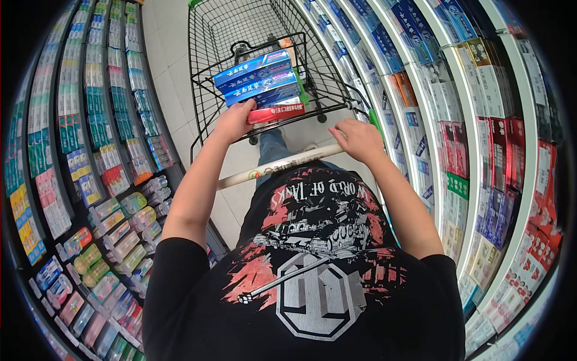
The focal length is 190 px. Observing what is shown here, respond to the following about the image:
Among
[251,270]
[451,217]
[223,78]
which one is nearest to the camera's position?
[251,270]

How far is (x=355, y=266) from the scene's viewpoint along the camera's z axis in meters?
0.22

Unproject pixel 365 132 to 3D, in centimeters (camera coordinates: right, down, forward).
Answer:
(17.2, -12.0, 37.0)

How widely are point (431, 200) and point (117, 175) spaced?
1665mm

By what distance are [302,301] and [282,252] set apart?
7.3cm

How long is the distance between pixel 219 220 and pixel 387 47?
1.66 metres

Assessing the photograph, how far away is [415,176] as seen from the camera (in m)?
0.77

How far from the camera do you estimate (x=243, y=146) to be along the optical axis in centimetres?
126.0

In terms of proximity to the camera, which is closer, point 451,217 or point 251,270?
point 251,270

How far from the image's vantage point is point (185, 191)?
0.32m

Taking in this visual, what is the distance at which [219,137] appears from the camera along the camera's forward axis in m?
0.39

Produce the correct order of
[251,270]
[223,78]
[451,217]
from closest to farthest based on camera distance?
[251,270] < [223,78] < [451,217]

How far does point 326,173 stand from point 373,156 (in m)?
0.11

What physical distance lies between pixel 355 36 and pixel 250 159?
1.03 metres

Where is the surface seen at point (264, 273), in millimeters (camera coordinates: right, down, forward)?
(-26, 98, 195)

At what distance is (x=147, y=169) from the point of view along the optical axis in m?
1.02

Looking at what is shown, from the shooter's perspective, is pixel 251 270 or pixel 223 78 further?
pixel 223 78

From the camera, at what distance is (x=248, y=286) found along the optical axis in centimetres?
18.1

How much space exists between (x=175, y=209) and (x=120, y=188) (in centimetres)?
86.2

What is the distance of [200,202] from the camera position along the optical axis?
342 millimetres

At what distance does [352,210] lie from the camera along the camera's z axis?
0.29m

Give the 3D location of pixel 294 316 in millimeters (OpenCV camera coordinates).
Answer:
(7, 133, 157)
